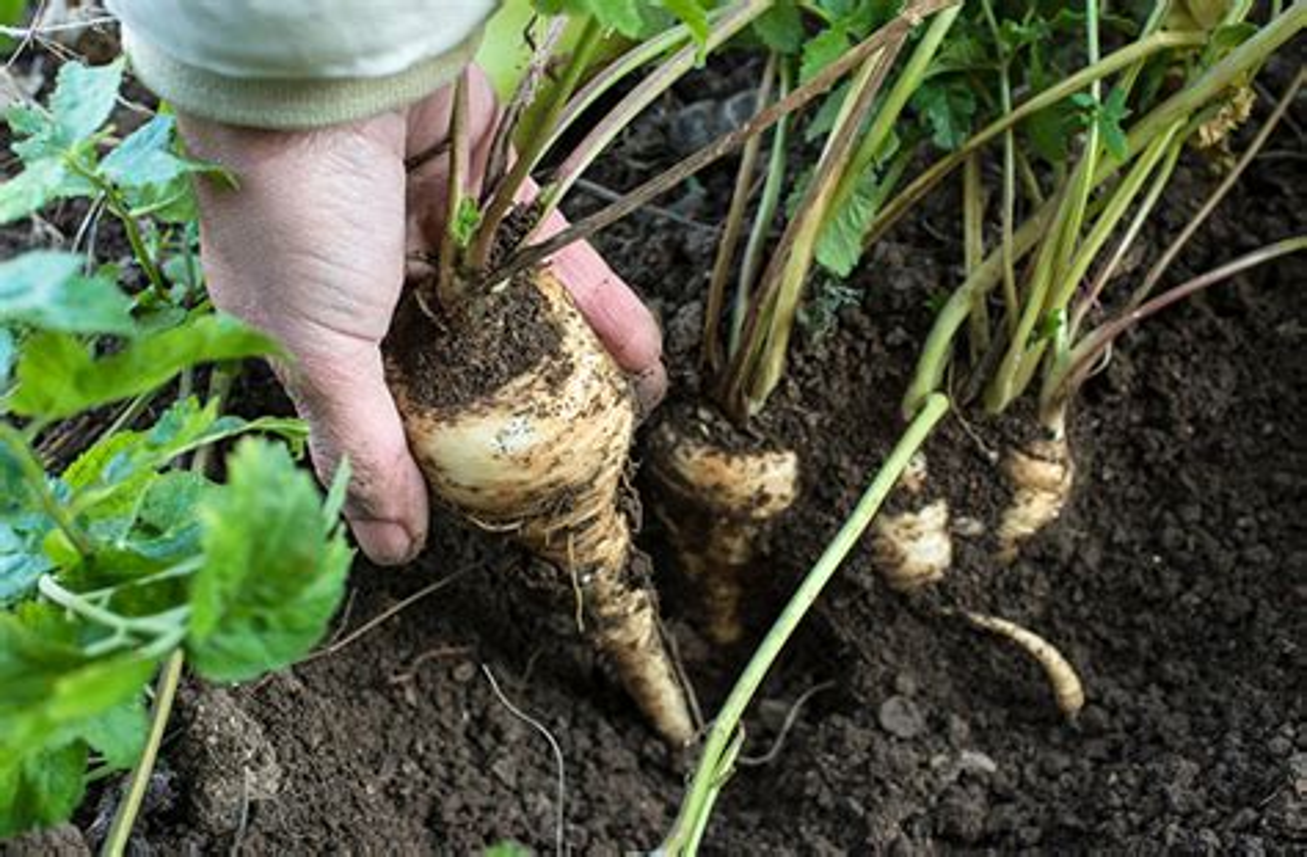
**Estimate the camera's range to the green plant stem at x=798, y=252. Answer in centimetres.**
93.4 cm

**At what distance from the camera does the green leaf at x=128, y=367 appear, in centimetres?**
63.9 cm

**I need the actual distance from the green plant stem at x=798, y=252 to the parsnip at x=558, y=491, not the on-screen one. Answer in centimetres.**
11.8 cm

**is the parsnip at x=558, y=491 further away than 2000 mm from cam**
nope

